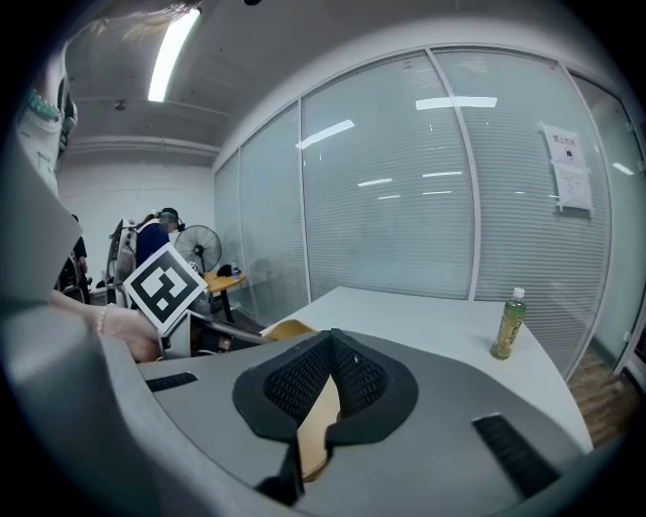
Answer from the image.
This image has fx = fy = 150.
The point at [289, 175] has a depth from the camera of 1.176 m.
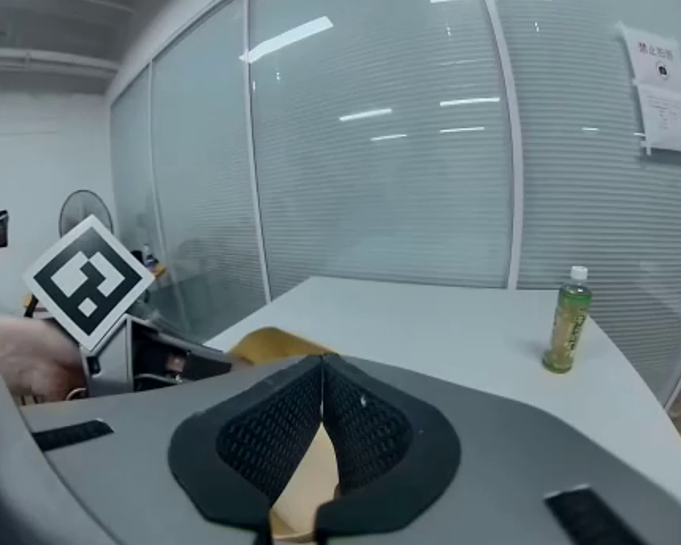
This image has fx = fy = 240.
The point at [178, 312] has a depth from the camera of 1.751 m.
